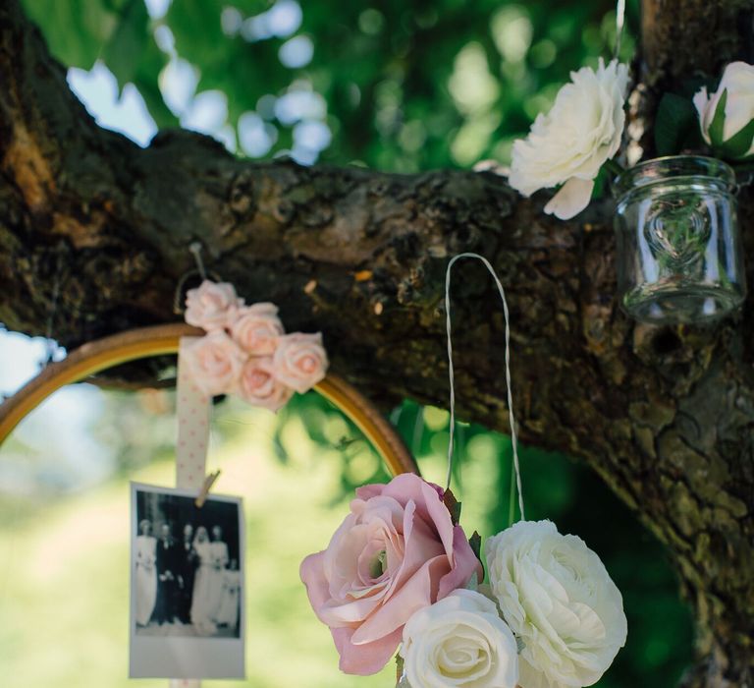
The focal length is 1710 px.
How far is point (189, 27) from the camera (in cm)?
102.8
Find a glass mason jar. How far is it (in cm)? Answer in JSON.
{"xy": [677, 240], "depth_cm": 73.0}
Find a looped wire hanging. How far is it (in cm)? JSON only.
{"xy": [508, 372], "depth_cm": 67.2}
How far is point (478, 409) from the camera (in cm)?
83.3
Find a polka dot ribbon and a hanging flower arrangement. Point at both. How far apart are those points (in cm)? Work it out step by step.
Polka dot ribbon: pixel (189, 426), depth ≈ 82.6 cm
Hanging flower arrangement: pixel (248, 349), depth ≈ 81.0 cm
Offset across the image ≈ 4.7 cm
Depth offset = 82.6 − 81.0 = 1.6 cm
Total distance = √(offset across the image² + depth offset²) = √(4.7² + 1.6²) = 5.0 cm
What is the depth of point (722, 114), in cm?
74.1
